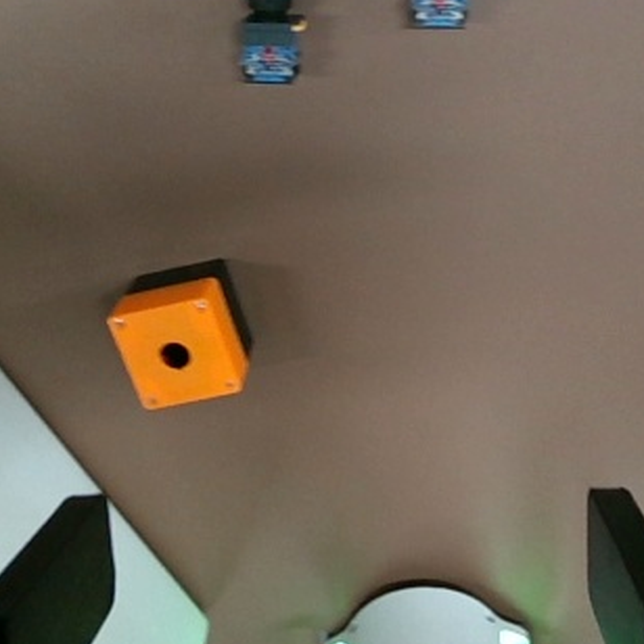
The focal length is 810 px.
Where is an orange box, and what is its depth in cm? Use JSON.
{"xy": [178, 323], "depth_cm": 55.4}
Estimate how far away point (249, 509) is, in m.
0.702
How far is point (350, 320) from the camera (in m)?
0.629
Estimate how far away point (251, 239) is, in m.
0.600
